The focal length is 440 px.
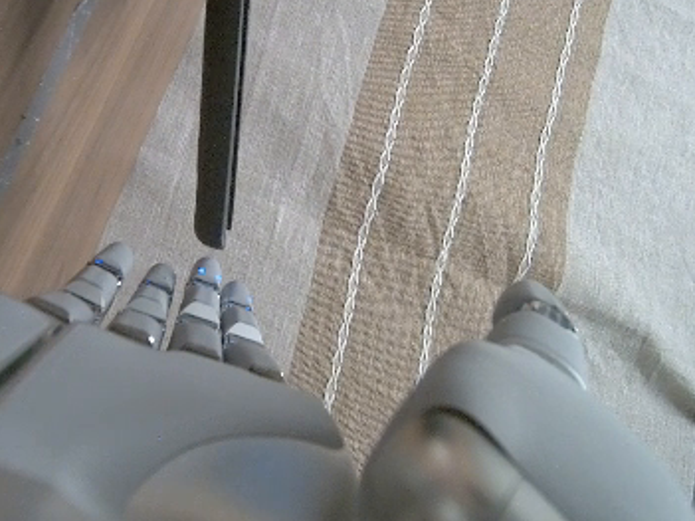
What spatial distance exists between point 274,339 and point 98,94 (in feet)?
1.005

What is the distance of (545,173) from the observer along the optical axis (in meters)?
0.656

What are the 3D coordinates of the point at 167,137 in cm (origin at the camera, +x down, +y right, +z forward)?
(-13.4, -21.3, 48.5)

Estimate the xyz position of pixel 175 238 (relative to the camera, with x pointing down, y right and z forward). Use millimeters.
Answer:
(-23, -198, 475)

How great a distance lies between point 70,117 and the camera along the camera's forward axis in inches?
10.19

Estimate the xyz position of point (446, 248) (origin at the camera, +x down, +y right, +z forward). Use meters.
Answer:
(-0.015, 0.119, 0.594)

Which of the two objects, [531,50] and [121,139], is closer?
[121,139]

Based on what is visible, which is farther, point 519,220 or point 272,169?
point 519,220

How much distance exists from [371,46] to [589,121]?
0.331m

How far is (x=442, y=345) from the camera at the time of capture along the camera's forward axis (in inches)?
22.94

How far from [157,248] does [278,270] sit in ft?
0.465

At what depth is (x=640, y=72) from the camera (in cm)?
73.7

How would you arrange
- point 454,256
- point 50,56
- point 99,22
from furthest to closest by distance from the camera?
point 454,256, point 99,22, point 50,56

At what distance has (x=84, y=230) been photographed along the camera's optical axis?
1.229ft

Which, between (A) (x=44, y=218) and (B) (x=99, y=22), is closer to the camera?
(B) (x=99, y=22)

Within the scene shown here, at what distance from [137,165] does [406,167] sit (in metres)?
0.332

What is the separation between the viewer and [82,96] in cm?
26.4

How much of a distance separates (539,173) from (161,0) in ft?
1.700

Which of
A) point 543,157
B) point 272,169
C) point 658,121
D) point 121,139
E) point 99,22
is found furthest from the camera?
point 658,121

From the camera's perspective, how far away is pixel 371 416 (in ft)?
1.763

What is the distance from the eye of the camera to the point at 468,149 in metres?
0.617

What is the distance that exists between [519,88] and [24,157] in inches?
24.65

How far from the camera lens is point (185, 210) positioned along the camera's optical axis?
0.484 m
